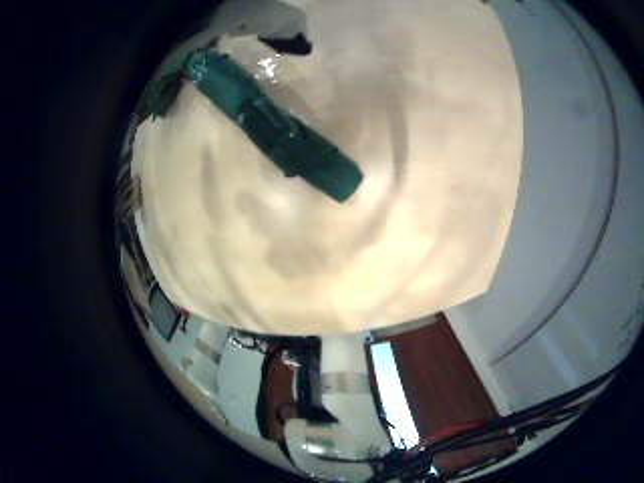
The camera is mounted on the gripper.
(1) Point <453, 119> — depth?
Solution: Approximately 5.4 inches.
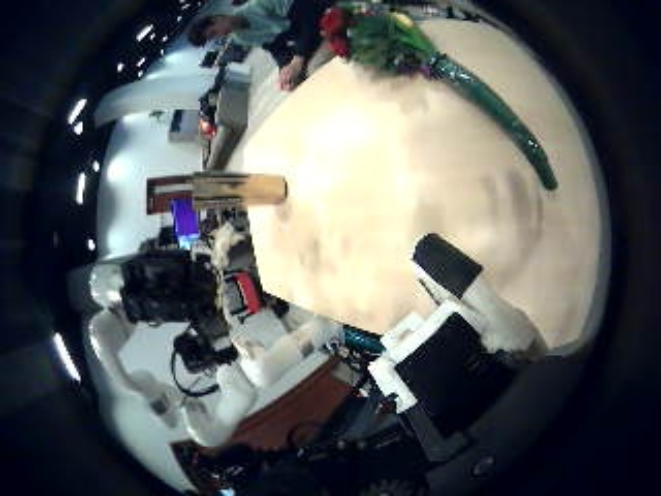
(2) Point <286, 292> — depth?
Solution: Approximately 24.0 inches.
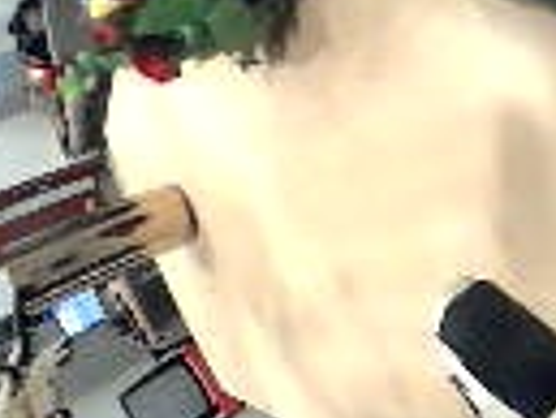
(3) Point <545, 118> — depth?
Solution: Approximately 5.2 inches.
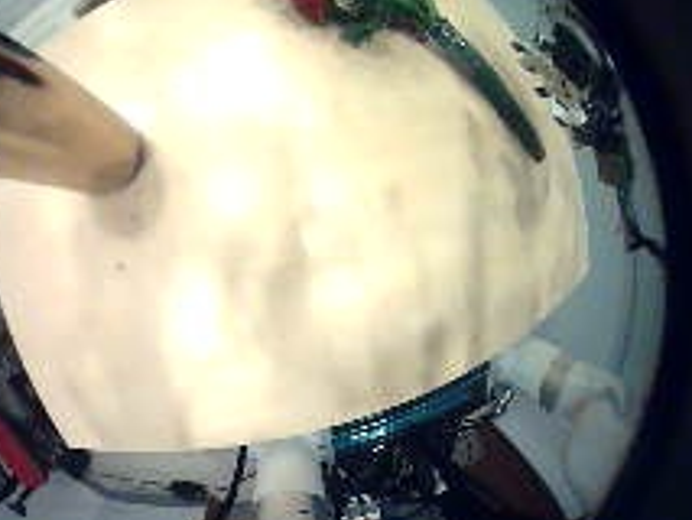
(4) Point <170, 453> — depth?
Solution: Approximately 31.0 inches.
